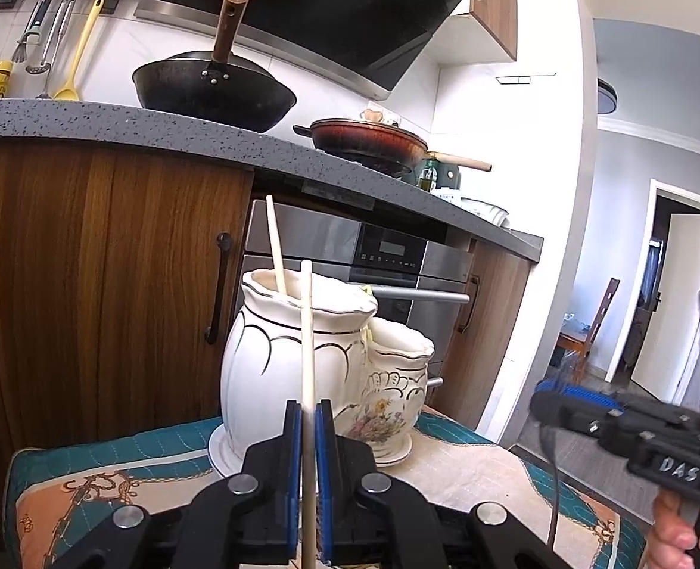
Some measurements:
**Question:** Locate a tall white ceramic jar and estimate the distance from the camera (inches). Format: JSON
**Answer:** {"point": [267, 374], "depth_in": 7.6}

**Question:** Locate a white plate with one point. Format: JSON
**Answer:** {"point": [224, 451]}

